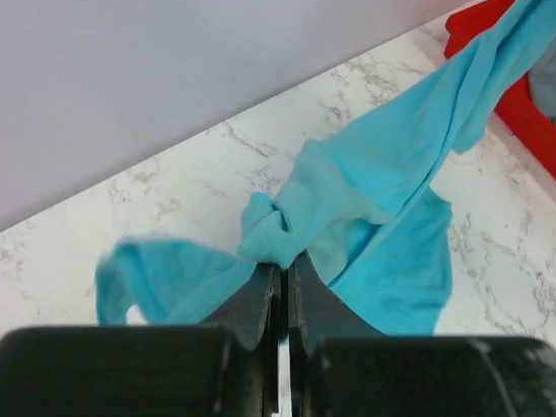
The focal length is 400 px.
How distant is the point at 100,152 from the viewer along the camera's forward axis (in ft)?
1.97

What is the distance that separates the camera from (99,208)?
626mm

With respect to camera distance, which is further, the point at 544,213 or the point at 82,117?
the point at 544,213

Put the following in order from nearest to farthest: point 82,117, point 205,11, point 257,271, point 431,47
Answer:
point 257,271 → point 205,11 → point 82,117 → point 431,47

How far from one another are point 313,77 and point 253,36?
0.579 feet

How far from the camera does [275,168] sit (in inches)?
25.24

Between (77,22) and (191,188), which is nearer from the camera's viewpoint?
(77,22)

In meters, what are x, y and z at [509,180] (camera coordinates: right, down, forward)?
(0.369, -0.045, 0.617)

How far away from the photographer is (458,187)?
0.62 meters

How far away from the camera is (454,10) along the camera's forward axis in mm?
766

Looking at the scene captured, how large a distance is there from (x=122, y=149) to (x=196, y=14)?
242 millimetres

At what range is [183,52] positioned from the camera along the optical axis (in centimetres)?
52.6

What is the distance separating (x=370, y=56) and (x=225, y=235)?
0.43 m

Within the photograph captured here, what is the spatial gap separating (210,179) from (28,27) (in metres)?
0.31

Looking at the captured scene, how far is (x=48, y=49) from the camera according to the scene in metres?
0.43

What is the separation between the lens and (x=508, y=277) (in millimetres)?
558

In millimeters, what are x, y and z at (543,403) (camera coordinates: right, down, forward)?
(20, 15, 29)

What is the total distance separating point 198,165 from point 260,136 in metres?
0.11

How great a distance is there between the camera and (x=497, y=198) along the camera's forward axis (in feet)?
1.99

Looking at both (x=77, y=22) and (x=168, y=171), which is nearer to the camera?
(x=77, y=22)

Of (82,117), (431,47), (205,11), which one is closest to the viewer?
(205,11)

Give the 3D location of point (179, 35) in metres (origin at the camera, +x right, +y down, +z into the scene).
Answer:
(-0.125, -0.219, 0.502)
